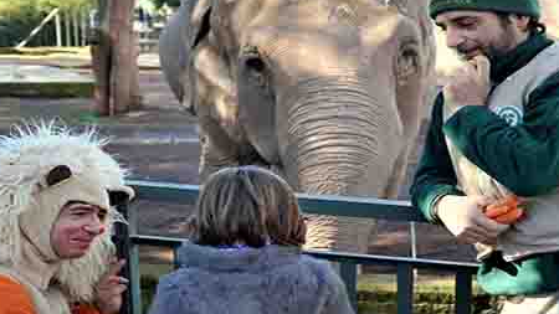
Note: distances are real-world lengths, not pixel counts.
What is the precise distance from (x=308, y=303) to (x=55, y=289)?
2.81 ft

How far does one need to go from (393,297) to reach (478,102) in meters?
1.52

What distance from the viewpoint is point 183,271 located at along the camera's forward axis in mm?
2364

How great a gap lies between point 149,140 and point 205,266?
36.6 ft

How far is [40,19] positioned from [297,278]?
3922 centimetres

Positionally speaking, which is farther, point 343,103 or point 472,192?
point 343,103

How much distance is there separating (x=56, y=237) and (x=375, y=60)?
10.9 feet

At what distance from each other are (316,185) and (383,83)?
3.06 feet

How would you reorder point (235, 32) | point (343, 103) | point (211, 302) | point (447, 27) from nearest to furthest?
point (211, 302), point (447, 27), point (343, 103), point (235, 32)

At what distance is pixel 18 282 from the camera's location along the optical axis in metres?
2.72

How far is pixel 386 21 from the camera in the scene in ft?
19.8

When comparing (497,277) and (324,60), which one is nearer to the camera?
(497,277)

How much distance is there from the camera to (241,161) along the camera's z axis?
6.80m

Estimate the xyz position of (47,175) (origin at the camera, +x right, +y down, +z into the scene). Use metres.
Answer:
(-0.59, 0.05, 2.78)

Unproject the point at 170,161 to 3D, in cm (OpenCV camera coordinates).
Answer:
(-116, 5, 1155)

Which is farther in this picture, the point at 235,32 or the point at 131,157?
the point at 131,157

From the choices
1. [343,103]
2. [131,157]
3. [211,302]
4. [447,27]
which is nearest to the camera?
[211,302]

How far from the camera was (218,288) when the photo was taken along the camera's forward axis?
2.34 m

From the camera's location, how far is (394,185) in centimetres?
620

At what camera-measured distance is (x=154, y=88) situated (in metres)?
21.6

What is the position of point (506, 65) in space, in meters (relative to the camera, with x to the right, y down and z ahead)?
(0.58, -0.24, 2.70)

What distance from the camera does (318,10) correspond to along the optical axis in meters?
6.11

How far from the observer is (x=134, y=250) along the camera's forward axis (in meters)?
3.30
